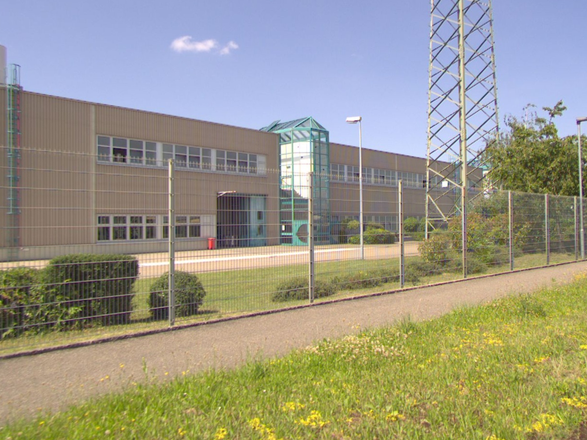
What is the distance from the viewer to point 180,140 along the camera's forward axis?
37764 mm

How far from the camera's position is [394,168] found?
2314 inches

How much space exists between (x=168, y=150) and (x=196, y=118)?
367cm

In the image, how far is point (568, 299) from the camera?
7.67m

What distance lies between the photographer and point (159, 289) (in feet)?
31.0

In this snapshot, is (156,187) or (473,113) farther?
(156,187)

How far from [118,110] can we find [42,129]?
5369 millimetres

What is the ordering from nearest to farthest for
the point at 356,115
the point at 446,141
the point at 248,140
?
the point at 356,115
the point at 446,141
the point at 248,140

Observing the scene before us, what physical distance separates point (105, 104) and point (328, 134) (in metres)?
20.5

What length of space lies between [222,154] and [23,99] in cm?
1518

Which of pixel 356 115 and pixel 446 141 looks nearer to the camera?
pixel 356 115

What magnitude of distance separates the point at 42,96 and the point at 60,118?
1.64 meters

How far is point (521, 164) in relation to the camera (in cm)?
2055

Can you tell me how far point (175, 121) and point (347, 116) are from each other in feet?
54.2

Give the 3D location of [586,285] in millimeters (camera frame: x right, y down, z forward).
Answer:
(5803, 1251, 9459)

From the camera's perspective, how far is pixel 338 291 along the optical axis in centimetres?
1240

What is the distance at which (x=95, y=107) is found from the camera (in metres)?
33.0

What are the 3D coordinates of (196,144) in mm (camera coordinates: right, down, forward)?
(-7906, -5923, 38702)

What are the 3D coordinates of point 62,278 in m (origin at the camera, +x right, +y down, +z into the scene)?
(-3.82, 0.94, 7.97)

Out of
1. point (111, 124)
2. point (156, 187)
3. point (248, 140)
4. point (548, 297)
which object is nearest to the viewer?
point (548, 297)

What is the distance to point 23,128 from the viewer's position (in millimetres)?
29906

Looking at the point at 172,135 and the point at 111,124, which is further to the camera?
the point at 172,135

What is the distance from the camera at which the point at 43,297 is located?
26.0ft
